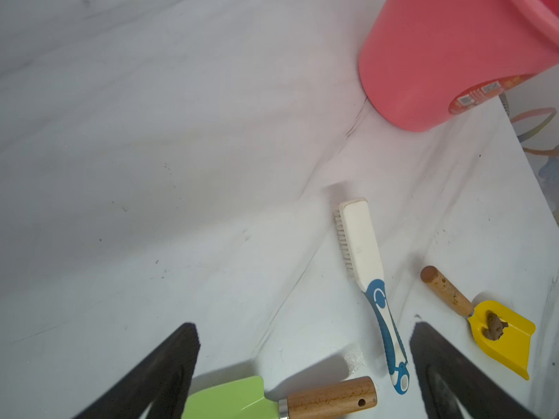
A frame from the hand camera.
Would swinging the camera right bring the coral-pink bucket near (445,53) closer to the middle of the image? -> yes
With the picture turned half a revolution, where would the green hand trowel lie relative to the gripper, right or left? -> right
